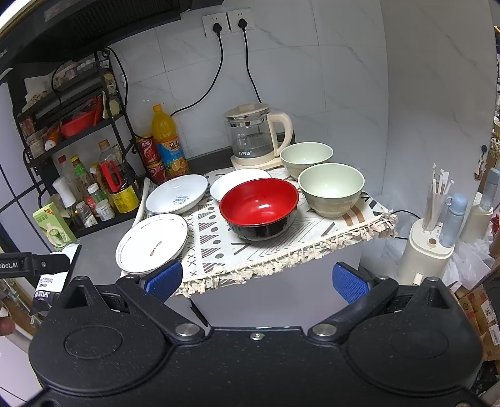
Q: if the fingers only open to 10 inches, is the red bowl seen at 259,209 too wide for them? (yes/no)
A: No
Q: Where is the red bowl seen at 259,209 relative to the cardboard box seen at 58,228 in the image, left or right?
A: right
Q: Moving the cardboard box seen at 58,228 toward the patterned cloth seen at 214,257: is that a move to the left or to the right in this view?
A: right
